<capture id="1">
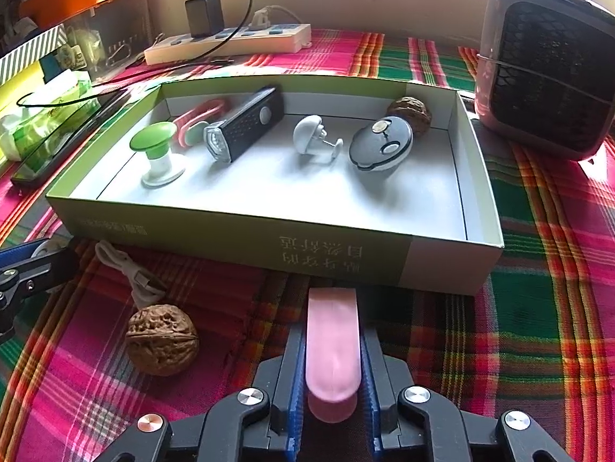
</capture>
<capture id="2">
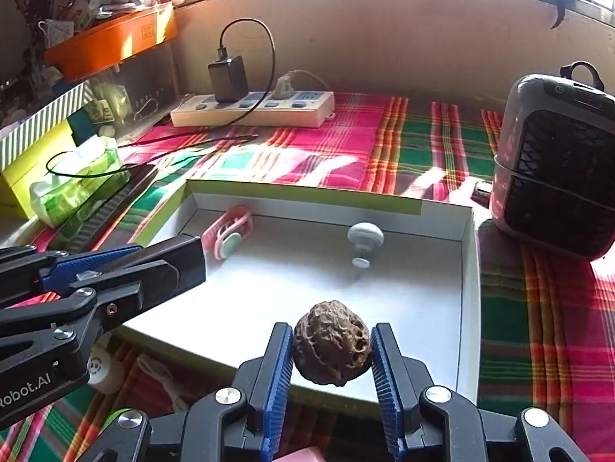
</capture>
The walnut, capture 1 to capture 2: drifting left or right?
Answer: right
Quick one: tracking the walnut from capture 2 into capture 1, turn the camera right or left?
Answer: left
